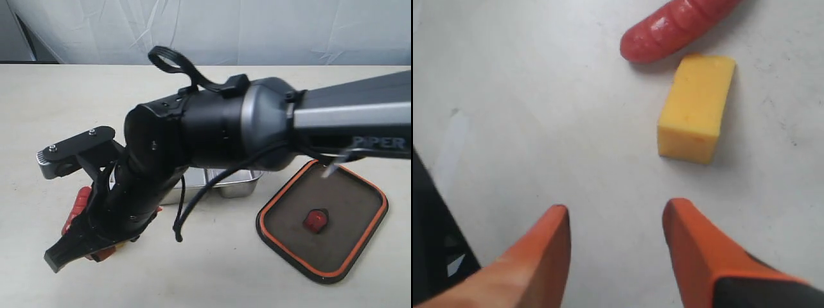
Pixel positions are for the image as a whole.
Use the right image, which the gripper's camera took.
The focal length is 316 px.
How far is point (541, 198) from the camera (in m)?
0.235
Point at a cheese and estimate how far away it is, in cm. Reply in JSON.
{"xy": [695, 106], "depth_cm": 17.4}
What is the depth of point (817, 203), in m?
0.190
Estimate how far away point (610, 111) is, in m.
0.227
